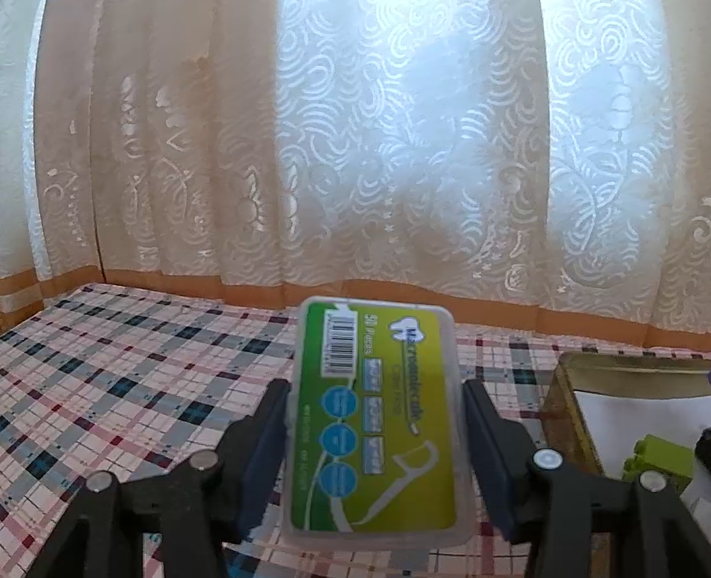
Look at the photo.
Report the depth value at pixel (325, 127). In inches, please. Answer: Roughly 13.2 inches.
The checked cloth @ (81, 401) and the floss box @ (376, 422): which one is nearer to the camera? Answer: The floss box.
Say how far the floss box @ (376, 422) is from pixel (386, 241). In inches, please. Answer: Roughly 12.4 inches.
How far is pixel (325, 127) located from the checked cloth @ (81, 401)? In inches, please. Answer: Roughly 13.1 inches.
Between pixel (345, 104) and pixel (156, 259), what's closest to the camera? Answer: Pixel (345, 104).
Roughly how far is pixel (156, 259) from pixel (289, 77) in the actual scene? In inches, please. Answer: Roughly 11.4 inches.
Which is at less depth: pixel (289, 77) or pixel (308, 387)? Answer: Pixel (308, 387).
